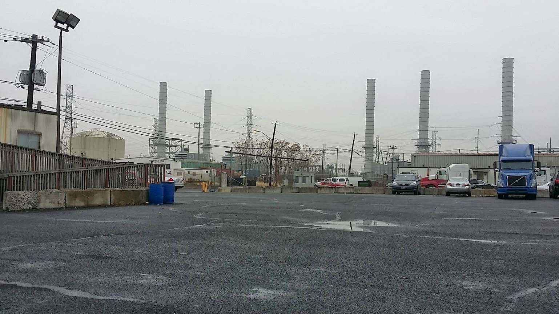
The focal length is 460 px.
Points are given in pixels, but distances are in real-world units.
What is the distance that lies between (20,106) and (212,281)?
67.4 feet

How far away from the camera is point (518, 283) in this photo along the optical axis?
19.0ft

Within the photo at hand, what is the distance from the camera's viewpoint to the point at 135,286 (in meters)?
5.44

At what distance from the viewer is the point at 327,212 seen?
1606 cm

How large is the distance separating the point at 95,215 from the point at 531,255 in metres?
11.4

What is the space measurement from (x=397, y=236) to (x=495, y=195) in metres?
30.2

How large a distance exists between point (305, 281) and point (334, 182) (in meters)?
49.3

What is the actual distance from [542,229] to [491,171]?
212 ft

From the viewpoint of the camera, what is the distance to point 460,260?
7266 mm

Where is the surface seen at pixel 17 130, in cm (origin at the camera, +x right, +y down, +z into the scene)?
(-1224, -122, 2172)

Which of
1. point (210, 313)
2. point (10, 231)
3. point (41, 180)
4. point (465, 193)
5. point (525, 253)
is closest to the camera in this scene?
point (210, 313)

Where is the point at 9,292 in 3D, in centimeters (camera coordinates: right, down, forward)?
(-298, 149, 511)

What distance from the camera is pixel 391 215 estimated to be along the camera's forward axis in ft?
49.9

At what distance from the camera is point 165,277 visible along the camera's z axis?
19.4ft

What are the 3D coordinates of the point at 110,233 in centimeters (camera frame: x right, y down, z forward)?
(-356, 162, 976)

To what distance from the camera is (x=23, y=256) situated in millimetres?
7168

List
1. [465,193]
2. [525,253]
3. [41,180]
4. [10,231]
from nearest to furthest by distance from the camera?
[525,253], [10,231], [41,180], [465,193]

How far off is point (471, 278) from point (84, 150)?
76.9m

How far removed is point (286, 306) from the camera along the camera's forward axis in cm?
476

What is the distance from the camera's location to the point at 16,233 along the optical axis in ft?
31.3

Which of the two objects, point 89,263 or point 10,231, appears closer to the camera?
point 89,263

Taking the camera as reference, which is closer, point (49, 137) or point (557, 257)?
point (557, 257)

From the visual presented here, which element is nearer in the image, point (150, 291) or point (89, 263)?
point (150, 291)
